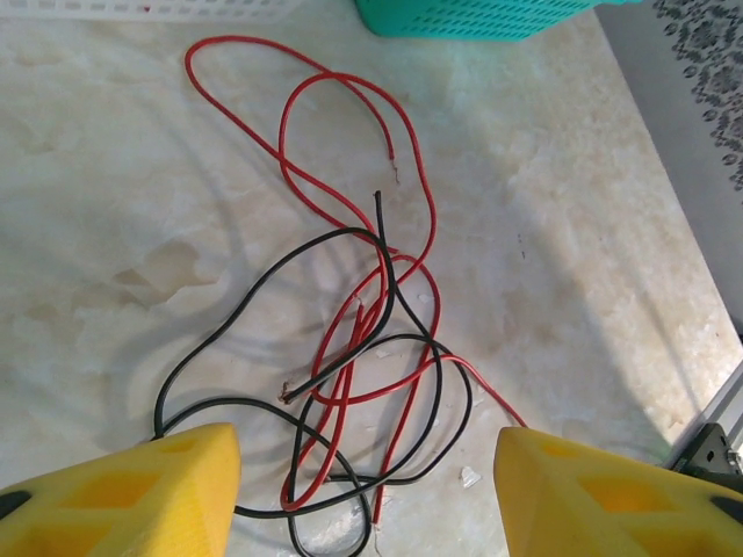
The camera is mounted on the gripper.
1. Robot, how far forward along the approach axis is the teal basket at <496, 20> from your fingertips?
approx. 34.4 centimetres
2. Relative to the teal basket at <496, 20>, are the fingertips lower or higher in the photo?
lower
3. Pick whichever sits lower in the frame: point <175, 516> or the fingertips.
point <175, 516>
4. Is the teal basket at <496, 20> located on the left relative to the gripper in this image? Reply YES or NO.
NO
